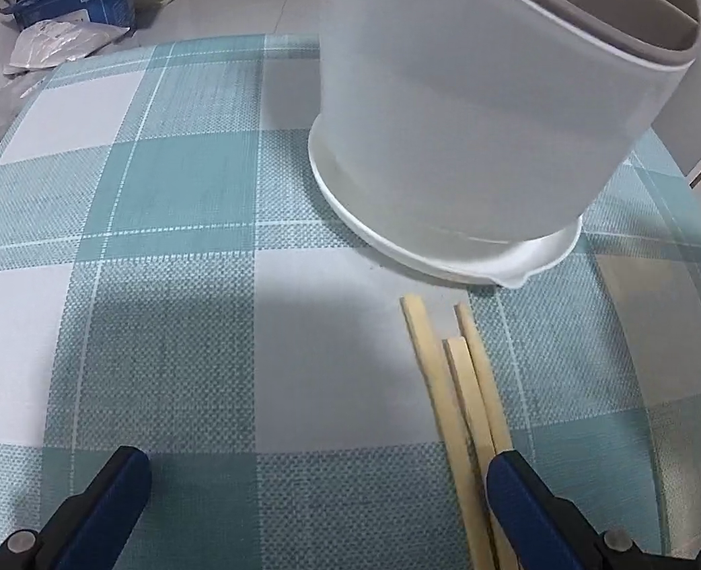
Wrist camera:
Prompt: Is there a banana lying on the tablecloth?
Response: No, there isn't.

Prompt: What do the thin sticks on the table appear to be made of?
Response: They appear to be made of wood or bamboo.

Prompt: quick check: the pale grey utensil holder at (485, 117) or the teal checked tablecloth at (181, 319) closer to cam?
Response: pale grey utensil holder

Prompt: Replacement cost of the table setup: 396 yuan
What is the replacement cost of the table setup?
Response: 396 yuan

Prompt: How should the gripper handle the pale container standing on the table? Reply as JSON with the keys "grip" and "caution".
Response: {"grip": "hold it by the rim or steady it from the sides", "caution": "keep it upright and don't squeeze hard"}

